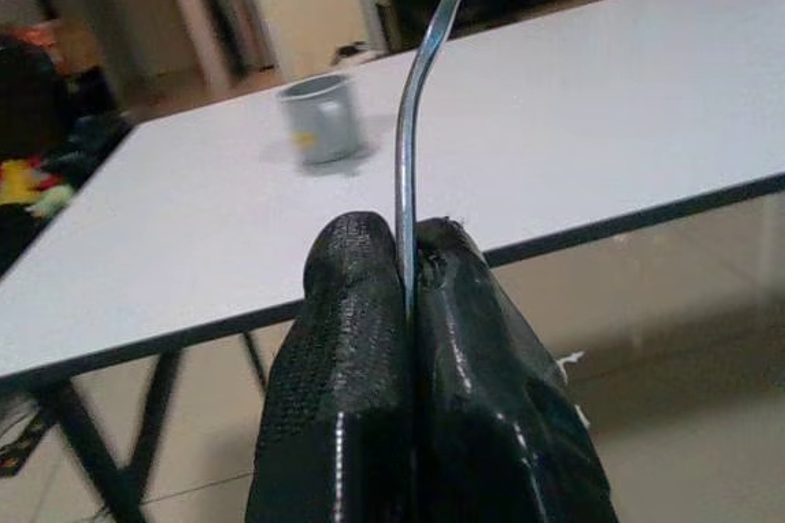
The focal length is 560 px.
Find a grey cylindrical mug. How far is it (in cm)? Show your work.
Location: (317, 104)
Edges: (289, 127), (353, 111)
Apparent size = √((353 - 289)² + (127 - 111)²) = 66 px
Real size ≈ 6.6 cm
Distance = focal length · real size / apparent size = 560 · 6.6 / 66 = 56.0 cm
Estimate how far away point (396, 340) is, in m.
0.065
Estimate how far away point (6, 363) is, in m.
0.385
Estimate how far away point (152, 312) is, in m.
0.395
